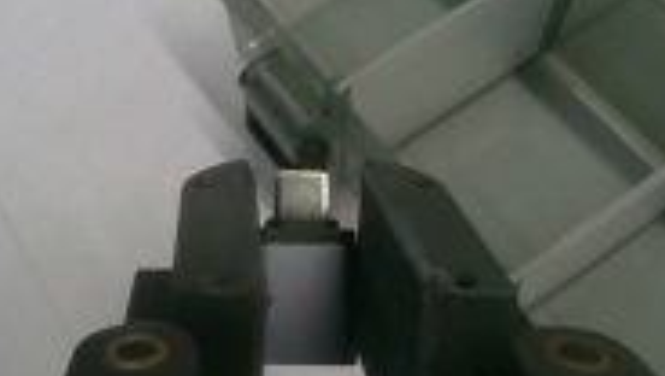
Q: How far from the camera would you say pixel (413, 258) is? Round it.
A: 3 inches
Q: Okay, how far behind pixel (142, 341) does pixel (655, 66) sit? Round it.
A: 4 inches
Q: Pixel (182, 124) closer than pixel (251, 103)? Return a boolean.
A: false
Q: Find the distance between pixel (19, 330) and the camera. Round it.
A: 7 inches
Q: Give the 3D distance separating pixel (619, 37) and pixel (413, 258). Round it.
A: 5 inches
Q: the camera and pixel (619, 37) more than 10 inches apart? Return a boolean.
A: false
